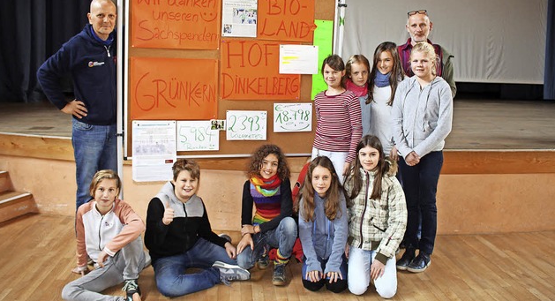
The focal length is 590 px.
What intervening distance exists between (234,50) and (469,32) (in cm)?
569

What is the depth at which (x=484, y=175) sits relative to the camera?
3.83m

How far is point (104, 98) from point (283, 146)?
40.0 inches

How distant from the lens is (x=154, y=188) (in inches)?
145

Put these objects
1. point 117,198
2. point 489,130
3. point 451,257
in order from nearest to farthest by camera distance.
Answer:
1. point 117,198
2. point 451,257
3. point 489,130

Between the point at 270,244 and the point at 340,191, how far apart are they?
480mm

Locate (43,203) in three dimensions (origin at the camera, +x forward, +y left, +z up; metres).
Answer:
(3.97, 1.57, -0.35)

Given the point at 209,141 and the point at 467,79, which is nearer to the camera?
the point at 209,141

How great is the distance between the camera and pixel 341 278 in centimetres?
288

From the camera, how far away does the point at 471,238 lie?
3.79 meters

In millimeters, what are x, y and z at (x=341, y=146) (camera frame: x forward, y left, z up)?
(3105, -338, 23)

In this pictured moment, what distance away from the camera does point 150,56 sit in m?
3.09

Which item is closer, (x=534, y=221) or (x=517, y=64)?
(x=534, y=221)

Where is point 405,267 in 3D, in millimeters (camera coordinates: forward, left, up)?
(3171, -685, -628)

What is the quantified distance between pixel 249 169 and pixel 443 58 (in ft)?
3.90

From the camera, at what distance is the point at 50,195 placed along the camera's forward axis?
3.95 meters

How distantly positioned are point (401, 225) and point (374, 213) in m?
0.15

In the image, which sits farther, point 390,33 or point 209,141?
point 390,33

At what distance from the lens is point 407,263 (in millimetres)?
3191

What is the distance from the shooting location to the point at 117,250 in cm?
272

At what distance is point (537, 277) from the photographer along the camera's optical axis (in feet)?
10.3

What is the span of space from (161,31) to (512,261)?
2.33 m

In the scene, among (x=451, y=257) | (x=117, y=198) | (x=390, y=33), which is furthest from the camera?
(x=390, y=33)
